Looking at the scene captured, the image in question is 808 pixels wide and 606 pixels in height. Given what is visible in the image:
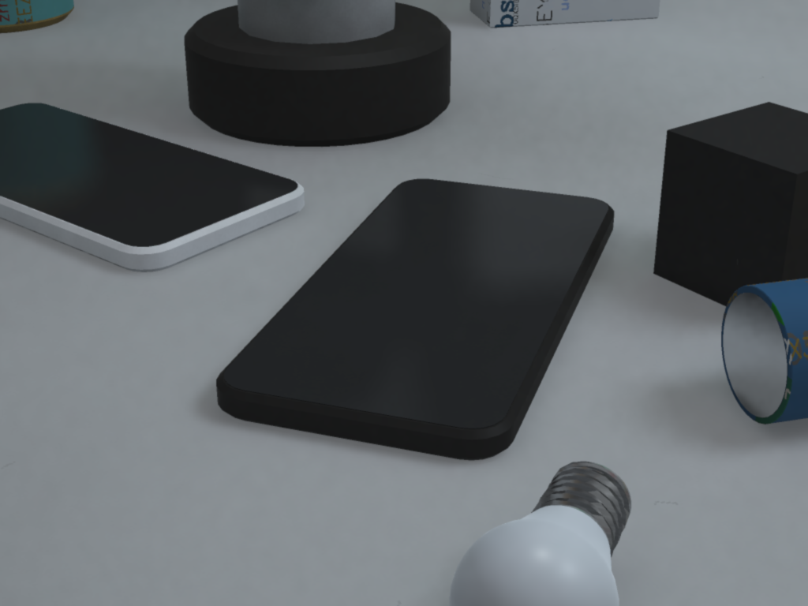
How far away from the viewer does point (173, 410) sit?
307mm

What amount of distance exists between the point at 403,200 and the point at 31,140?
0.149 m

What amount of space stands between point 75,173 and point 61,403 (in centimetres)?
14.3

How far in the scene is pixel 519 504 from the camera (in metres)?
0.272

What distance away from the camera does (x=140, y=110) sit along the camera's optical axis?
0.523 metres

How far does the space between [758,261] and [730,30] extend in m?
0.332

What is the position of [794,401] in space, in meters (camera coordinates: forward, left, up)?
(0.286, -0.088, -0.022)

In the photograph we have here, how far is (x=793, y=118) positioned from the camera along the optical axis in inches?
14.46

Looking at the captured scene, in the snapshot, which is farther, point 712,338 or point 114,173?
point 114,173

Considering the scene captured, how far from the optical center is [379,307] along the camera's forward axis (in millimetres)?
339

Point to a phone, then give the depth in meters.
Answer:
(426, 321), 0.332 meters

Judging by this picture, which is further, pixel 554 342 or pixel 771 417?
pixel 554 342

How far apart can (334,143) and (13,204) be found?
12.6cm

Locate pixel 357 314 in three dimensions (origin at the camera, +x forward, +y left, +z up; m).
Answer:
(0.335, 0.012, -0.003)

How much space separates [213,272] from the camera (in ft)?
1.243

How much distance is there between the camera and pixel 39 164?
0.440 metres

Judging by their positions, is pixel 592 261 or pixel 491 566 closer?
pixel 491 566

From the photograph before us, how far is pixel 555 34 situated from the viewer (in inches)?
25.03
